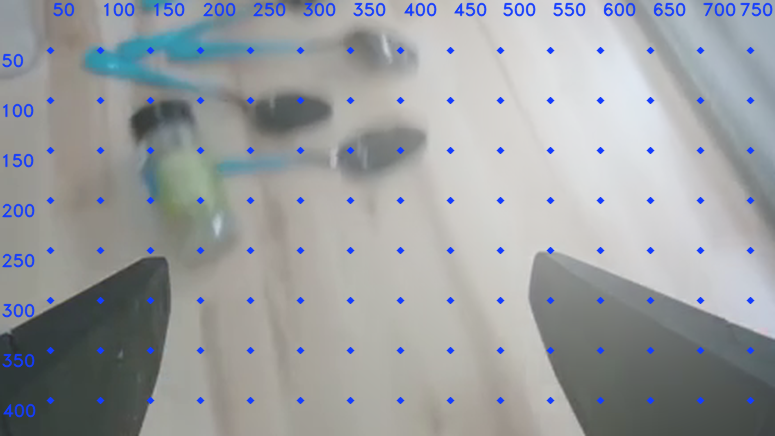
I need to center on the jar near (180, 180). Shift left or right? left
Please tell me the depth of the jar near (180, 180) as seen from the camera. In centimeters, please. 36.2 centimetres
